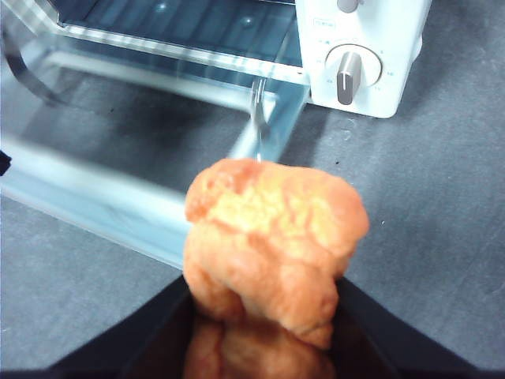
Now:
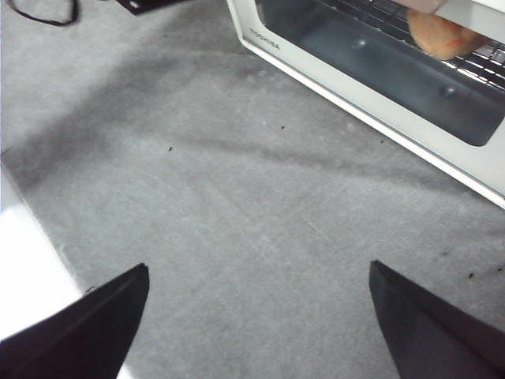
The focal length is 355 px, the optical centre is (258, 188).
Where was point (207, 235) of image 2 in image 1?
[62, 243]
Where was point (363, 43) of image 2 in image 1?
[163, 6]
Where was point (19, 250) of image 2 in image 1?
out of view
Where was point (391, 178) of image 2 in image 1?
[225, 120]
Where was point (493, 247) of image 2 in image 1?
[325, 145]
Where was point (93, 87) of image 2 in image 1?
out of view
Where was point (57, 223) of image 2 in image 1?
out of view
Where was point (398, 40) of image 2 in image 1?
out of view
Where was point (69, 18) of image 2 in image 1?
out of view
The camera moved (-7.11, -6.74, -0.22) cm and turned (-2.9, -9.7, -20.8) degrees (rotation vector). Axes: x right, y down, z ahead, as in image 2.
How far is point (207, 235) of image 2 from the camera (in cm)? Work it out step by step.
Match in image 1: (62, 243)
Lens distortion: small
Corrected for the turn = (62, 243) rotated by (2.9, 9.7, 20.8) degrees = (131, 165)
Parallax in x = 131 - 207 = -76 px
Pixels from centre = 131 - 258 = -127 px
Depth = (focal length · move right - pixels from centre · move ahead) / parallax = (355 · (-7.11) - (-127) · (-0.22)) / (-76) = (-2524.05 - 27.94) / (-76) = -2551.99 / (-76) = 33.6 cm
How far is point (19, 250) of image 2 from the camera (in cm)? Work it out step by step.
Match in image 1: out of view, so can't triangulate
Depth ≈ 37.3 cm
